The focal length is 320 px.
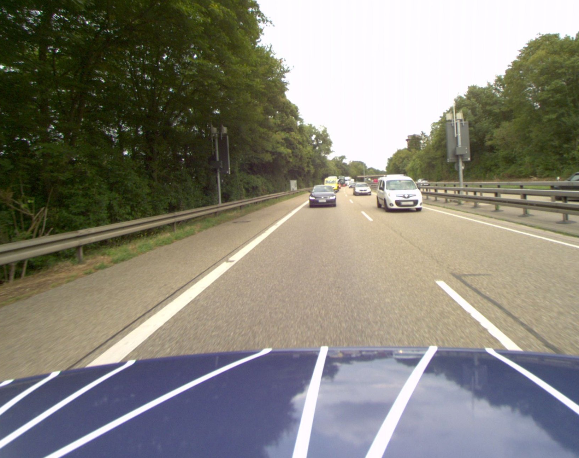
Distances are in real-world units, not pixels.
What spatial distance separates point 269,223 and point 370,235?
17.6 ft

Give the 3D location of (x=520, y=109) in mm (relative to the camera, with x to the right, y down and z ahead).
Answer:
(30152, -15447, 37354)

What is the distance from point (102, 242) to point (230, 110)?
10182 mm

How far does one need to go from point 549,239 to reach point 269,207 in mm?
17740

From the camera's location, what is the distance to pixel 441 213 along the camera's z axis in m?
15.2

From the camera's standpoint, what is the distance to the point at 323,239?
31.2 feet

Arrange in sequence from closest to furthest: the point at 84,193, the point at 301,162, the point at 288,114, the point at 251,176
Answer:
the point at 84,193
the point at 251,176
the point at 288,114
the point at 301,162

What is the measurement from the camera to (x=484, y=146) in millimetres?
48923

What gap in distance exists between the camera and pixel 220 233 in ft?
38.7

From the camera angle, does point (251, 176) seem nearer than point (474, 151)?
Yes

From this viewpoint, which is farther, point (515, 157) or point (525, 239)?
point (515, 157)

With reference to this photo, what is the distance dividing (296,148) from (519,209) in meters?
30.0

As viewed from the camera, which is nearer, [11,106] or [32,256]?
[32,256]

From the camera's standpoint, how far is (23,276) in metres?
10.2

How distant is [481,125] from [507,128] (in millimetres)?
3715

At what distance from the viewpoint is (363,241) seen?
9.07m

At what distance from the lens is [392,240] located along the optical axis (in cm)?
903

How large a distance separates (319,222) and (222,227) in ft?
12.7

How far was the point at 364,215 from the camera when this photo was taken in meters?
15.9

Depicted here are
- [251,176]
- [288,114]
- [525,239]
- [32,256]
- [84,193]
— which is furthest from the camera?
[288,114]

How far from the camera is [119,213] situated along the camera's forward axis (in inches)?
487

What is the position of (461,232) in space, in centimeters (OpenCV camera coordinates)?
(545, 11, 972)

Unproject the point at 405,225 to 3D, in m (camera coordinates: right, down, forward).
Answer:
(4.35, -0.13, 11.74)
